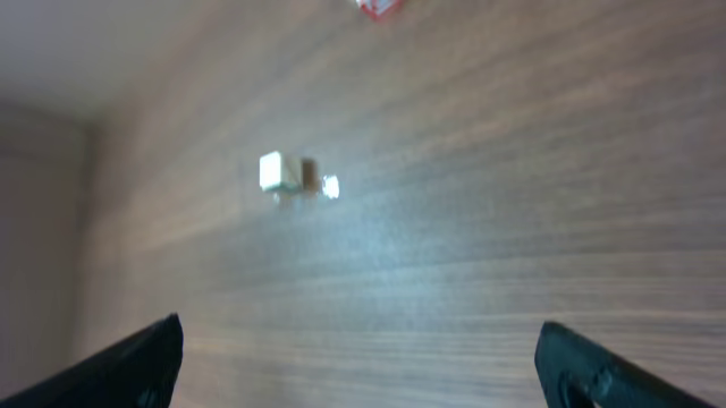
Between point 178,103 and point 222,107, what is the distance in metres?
0.142

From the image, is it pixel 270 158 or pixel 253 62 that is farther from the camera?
pixel 253 62

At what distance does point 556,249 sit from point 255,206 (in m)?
0.305

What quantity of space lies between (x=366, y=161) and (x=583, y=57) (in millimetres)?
172

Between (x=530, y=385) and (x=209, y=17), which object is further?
(x=209, y=17)

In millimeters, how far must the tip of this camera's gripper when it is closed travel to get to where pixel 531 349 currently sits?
171

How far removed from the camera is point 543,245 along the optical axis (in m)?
0.224

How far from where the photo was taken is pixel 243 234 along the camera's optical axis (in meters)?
0.422

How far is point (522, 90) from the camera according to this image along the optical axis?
0.804 feet

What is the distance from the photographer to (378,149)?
31.4cm

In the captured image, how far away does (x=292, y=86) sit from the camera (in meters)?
0.402

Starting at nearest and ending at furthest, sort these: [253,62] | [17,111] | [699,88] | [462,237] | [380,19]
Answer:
[699,88] < [462,237] < [380,19] < [253,62] < [17,111]

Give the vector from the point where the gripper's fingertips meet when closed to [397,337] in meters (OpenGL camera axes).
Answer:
(0.029, -0.067, -0.183)

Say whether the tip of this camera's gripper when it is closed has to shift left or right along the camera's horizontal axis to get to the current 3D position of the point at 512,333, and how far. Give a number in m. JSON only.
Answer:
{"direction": "right", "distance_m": 0.095}

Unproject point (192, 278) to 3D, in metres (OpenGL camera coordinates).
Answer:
(-0.220, -0.099, -0.482)

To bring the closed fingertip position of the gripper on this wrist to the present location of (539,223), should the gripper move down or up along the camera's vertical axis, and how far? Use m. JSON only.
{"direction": "up", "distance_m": 0.022}

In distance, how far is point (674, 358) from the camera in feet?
0.590

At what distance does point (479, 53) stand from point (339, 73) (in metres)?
0.139

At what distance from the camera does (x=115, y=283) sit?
65.0 centimetres

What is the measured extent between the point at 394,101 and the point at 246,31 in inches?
11.06

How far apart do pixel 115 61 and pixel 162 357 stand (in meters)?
0.847

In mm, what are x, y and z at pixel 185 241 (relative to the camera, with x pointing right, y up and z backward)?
(-240, -54, -506)

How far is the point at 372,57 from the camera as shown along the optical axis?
33.3cm

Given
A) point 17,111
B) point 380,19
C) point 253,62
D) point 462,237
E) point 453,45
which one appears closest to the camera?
point 462,237

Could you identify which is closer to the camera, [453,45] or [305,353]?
[453,45]

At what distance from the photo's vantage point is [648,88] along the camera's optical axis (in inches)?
7.95

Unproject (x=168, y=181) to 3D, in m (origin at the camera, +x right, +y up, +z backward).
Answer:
(-0.295, 0.033, -0.565)
